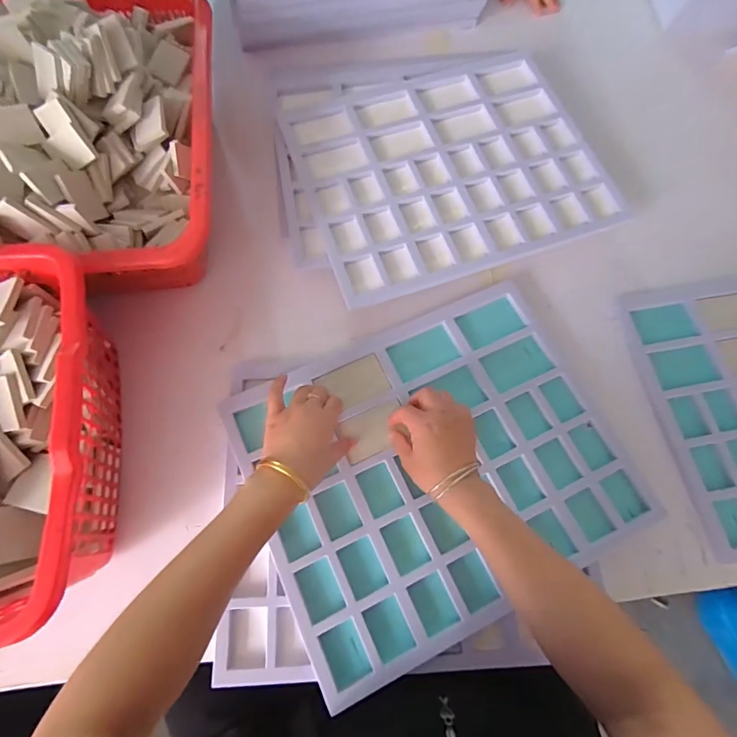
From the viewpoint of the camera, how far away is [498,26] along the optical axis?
75.2 cm

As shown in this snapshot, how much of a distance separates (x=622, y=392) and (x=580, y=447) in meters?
0.10

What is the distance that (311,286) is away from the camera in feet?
1.86

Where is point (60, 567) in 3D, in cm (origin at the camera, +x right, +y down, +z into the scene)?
(-24.0, 15.5, 32.5)

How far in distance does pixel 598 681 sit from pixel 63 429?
1.533 ft

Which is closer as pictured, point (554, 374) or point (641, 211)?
point (554, 374)

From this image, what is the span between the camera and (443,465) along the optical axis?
1.382ft

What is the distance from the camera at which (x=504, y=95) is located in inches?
25.56

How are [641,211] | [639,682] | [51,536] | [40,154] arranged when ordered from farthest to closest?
[641,211] > [40,154] > [51,536] > [639,682]

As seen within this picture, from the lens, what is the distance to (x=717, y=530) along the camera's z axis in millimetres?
491

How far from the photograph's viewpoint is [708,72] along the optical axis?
2.537 feet

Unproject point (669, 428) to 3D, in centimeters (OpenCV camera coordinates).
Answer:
(38.1, 7.6, 52.7)

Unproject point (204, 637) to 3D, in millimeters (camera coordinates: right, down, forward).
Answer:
(-130, 213, 330)

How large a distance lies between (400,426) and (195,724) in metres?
0.41

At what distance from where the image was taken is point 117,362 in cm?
52.9

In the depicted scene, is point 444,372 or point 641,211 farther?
point 641,211

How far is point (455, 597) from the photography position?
0.45 meters

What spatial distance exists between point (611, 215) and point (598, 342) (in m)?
0.18

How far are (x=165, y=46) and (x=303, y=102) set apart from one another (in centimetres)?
19.1

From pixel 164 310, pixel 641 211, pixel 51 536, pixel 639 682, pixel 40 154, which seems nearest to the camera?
pixel 639 682

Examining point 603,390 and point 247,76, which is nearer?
point 603,390

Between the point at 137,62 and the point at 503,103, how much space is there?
50.8cm

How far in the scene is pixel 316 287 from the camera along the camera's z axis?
564 millimetres
